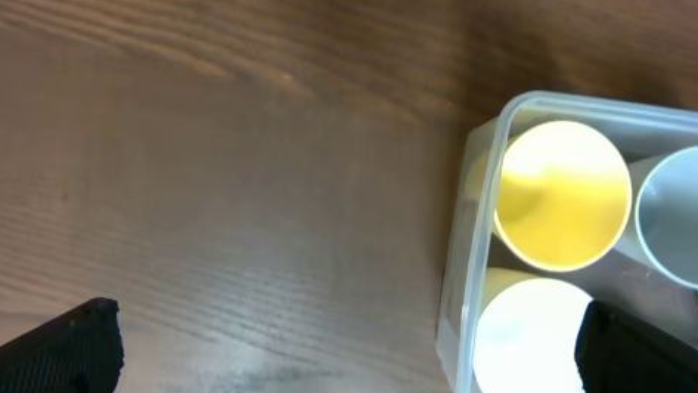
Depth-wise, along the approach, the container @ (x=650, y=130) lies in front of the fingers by 16.8 centimetres.
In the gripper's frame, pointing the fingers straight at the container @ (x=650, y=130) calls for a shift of 16.7 centimetres to the right and 3.0 centimetres down.
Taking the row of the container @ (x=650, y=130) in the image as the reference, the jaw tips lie below it.
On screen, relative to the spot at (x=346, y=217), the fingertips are lower.
